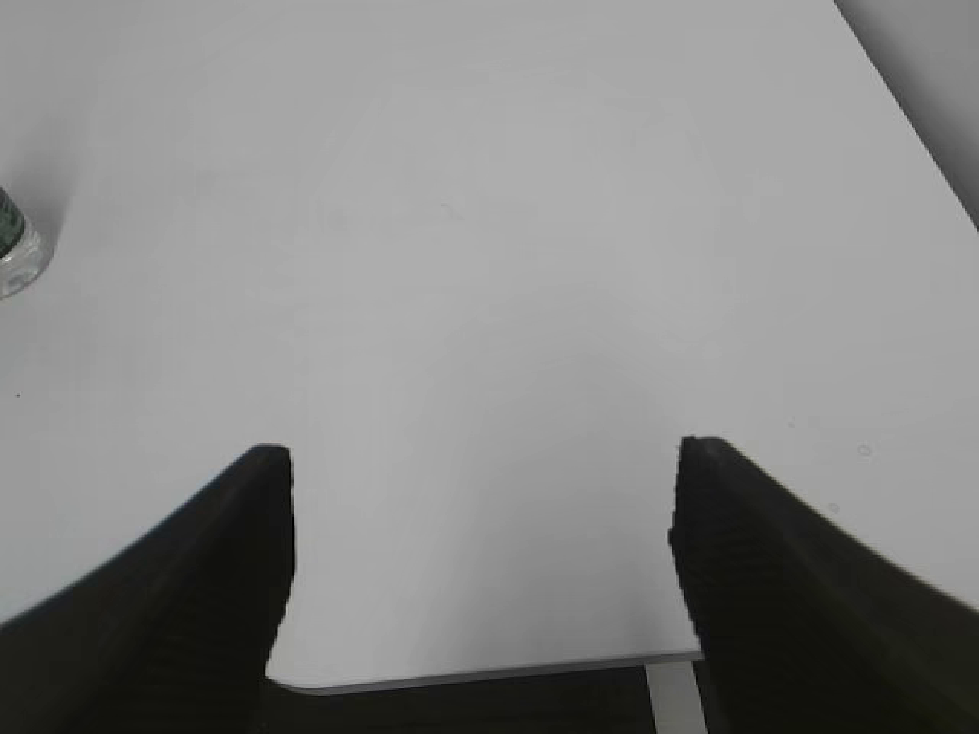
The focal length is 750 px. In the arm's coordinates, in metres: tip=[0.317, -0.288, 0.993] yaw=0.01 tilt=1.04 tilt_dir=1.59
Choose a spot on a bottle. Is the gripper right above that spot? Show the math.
Bottle: at (25, 251)
Where the gripper would land: (481, 721)
Error right in the picture ≈ -0.260 m
Error up in the picture ≈ 0.246 m
Picture right, in the arm's axes = (cos(yaw), sin(yaw)) = (cos(0.01), sin(0.01)) = (1.000, 0.010)
Picture up, in the arm's axes = (-sin(yaw), cos(yaw)) = (-0.010, 1.000)
Move = error right × picture right + error up × picture up = -0.260 × (1.000, 0.010) + 0.246 × (-0.010, 1.000) = (-0.262, 0.243) m
New position = tip + move = (0.317, -0.288) + (-0.262, 0.243) = (0.055, -0.045) m
Distance to move = √((-0.262)² + 0.243²) = 0.357 m
Lined up (within 0.02 m)? 0.357 ≥ 0.02, so no
